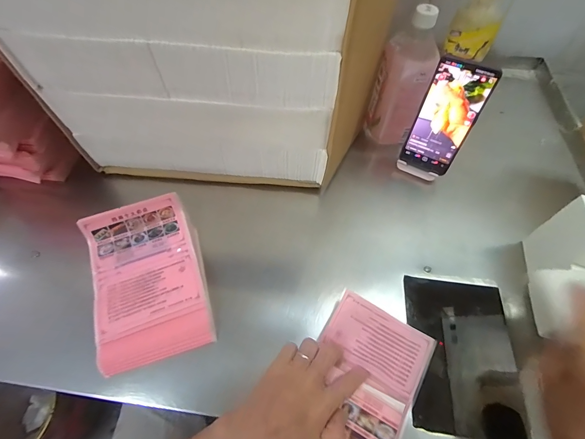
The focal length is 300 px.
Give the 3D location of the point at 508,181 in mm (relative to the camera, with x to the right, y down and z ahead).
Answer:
(363, -63, 510)

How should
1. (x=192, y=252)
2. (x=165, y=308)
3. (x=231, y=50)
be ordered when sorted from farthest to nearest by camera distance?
(x=192, y=252) → (x=165, y=308) → (x=231, y=50)

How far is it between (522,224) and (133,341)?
21.91 inches

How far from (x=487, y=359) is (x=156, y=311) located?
19.44 inches

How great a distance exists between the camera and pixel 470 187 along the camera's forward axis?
1.656 ft

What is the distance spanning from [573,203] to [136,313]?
528 mm

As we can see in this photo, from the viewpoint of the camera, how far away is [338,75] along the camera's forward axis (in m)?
0.330

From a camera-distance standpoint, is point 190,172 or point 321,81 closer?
point 321,81

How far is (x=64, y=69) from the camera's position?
34.5 cm

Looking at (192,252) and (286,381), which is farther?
(192,252)

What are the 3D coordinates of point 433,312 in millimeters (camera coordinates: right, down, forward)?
(255, 168, 550)

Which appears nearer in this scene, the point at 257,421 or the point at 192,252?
the point at 257,421

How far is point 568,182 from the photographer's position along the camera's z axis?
0.501 meters

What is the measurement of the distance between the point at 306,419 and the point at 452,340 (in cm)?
35.5

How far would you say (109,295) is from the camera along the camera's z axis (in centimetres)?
36.6

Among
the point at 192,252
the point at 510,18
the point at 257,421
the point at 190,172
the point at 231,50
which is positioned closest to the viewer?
the point at 257,421

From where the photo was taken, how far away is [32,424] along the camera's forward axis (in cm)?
77.5

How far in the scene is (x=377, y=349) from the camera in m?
0.360

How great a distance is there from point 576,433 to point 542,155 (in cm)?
45.7

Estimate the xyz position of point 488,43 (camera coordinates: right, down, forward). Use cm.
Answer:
(29.0, -26.0, 44.8)

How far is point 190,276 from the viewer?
0.379 meters

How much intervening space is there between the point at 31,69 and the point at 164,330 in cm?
33.4

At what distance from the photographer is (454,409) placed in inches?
18.40
